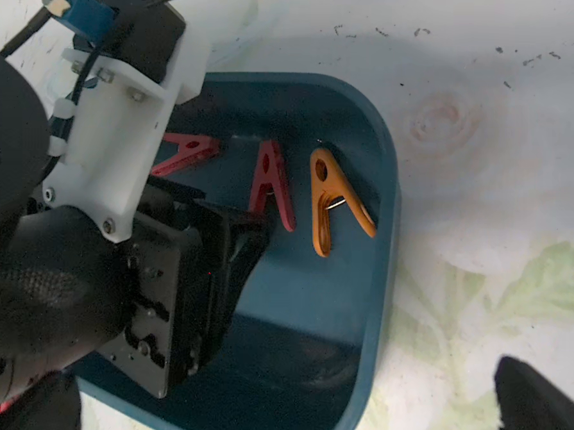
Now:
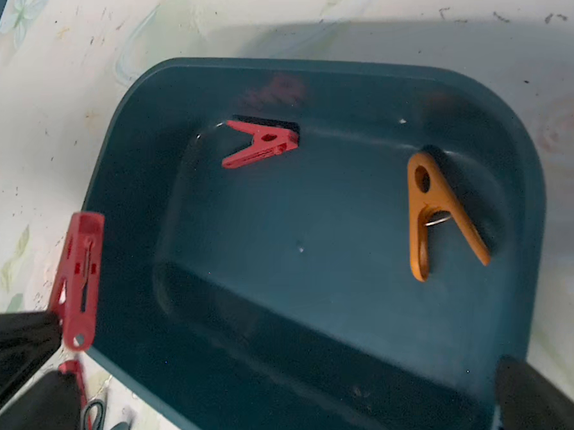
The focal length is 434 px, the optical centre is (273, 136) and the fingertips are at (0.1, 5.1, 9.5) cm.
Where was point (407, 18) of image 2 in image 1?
[308, 35]
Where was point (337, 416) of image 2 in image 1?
[262, 386]
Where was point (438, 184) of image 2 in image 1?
[334, 174]
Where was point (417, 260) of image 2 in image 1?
[319, 240]
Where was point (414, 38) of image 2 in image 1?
[314, 52]
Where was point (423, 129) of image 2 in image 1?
[320, 128]
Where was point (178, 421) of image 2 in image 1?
[124, 409]
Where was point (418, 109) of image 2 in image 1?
[313, 111]
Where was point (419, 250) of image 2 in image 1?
[320, 231]
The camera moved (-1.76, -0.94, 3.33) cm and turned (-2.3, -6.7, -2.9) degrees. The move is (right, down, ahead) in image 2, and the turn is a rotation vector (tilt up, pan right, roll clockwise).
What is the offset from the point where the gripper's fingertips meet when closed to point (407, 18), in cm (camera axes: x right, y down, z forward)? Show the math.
In image 1: (308, 35)
Lens distortion: small
Corrected for the turn = (308, 35) rotated by (2.3, 6.7, 2.9) degrees = (366, 18)
Disparity in x = 366 − 407 = -41 px
Pixels from centre = 366 − 273 = 93 px
Depth = (focal length × move right − pixels from centre × move ahead) / disparity = (434 × (-1.76) − 93 × 3.33) / (-41) = (-763.84 − 309.69) / (-41) = -1073.53 / (-41) = 26.2 cm
Right of the camera ≈ 8.1 cm
Down from the camera ≈ -6.6 cm
Offset = (right, down, depth) − fingertips = (8.1, -6.6, 26.2) − (0.1, 5.1, 9.5) = (8.0, -11.7, 16.7) cm
Between the fingers? no
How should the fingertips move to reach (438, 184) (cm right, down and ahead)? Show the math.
In image 1: (334, 174)
Lens distortion: small
Corrected for the turn = (334, 174) rotated by (2.3, 6.7, 2.9) degrees = (385, 162)
Disparity in x = 385 − 438 = -53 px
Pixels from centre = 385 − 273 = 112 px
Depth = (focal length × move right − pixels from centre × move ahead) / disparity = (434 × (-1.76) − 112 × 3.33) / (-53) = (-763.84 − 372.96) / (-53) = -1136.8 / (-53) = 21.4 cm
Right of the camera ≈ 8.2 cm
Down from the camera ≈ 2.2 cm
Offset = (right, down, depth) − fingertips = (8.2, 2.2, 21.4) − (0.1, 5.1, 9.5) = (8.1, -2.9, 11.9) cm
Between the fingers? no
